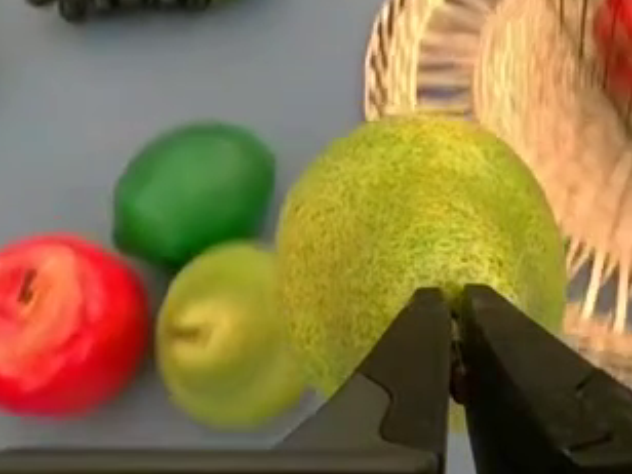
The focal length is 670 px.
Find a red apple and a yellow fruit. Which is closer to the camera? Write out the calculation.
Red apple: pixel (50, 310), depth ≈ 26.8 cm
Yellow fruit: pixel (415, 212), depth ≈ 12.9 cm
Depths: 12.9 < 26.8
Answer: yellow fruit
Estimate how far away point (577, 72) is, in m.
0.399
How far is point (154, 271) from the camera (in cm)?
34.0
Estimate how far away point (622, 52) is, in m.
0.354
